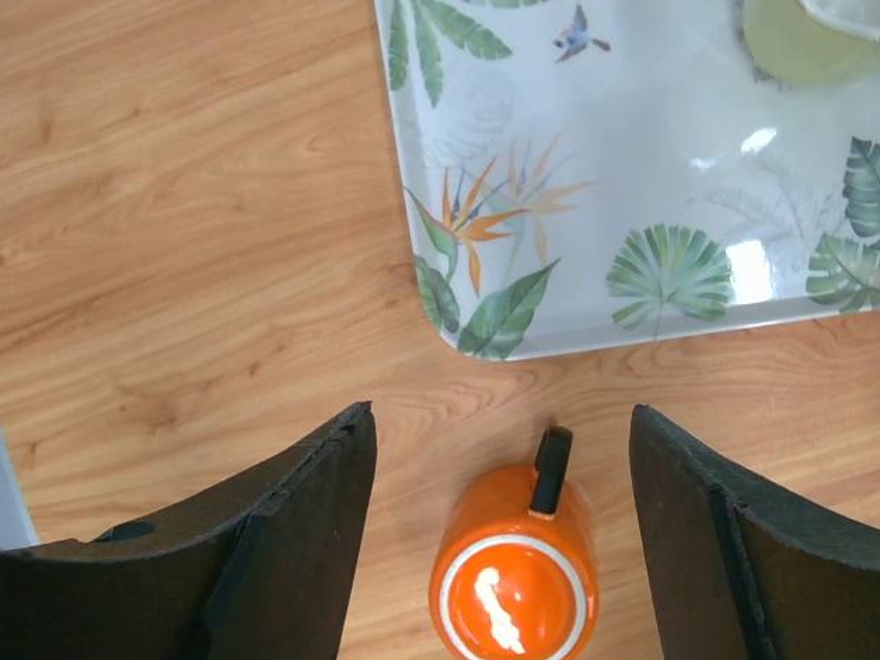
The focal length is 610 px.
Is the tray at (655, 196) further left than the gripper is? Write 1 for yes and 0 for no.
0

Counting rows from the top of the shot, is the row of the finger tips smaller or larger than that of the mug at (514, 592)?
smaller

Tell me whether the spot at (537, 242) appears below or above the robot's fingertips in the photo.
above

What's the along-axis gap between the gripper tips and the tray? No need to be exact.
approx. 20 cm

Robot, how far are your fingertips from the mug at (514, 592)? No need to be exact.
approx. 17 cm

